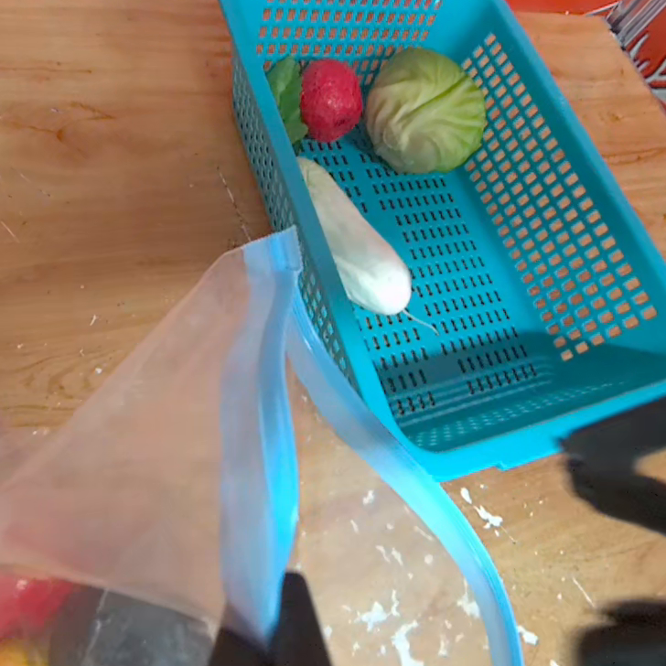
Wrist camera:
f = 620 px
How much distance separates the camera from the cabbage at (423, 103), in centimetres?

47.4

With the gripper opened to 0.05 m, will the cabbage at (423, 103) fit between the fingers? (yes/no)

No.

